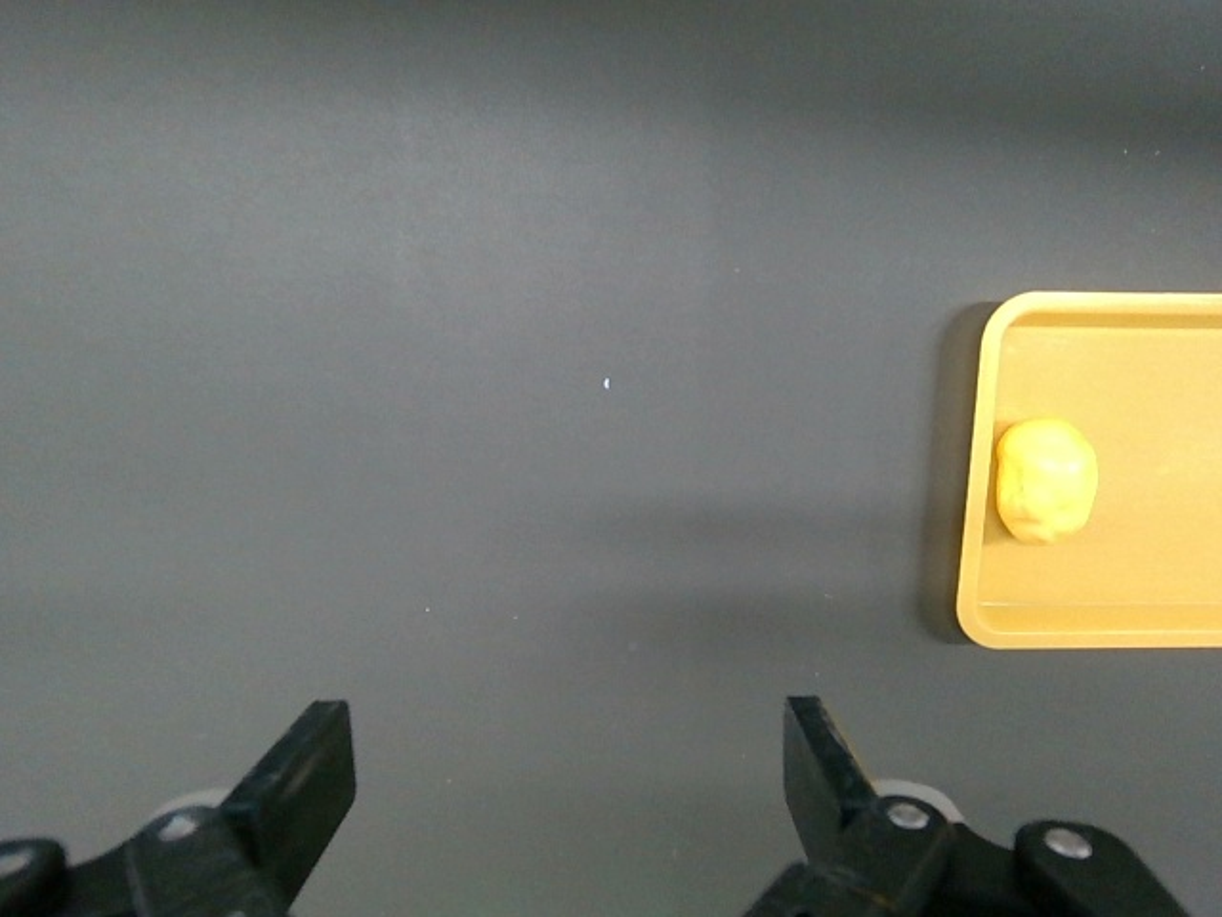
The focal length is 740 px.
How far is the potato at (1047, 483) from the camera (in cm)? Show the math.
Physical span ≈ 8.8 cm
Edge pixels: (1047, 419), (1047, 543)
Apparent span = 543 - 419 = 124 px
Distance from the camera = focal length · physical span / apparent span = 740 · 8.8 / 124 = 52.5 cm
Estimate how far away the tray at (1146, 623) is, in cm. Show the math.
Physical span ≈ 26.8 cm
Edge pixels: (1087, 293), (1087, 648)
Apparent span = 648 - 293 = 355 px
Distance from the camera = focal length · physical span / apparent span = 740 · 26.8 / 355 = 55.9 cm
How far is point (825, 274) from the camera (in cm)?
53.2
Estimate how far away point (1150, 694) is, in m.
0.600
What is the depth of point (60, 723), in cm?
57.4
